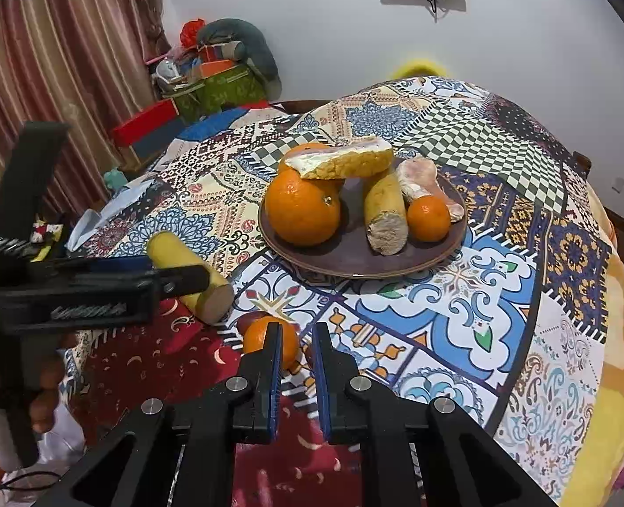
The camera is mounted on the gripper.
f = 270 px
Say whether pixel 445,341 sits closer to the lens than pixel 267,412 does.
no
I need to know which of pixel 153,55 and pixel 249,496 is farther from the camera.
pixel 153,55
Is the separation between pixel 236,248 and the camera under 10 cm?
no
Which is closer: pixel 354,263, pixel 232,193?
pixel 354,263
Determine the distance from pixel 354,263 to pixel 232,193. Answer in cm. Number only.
17.1
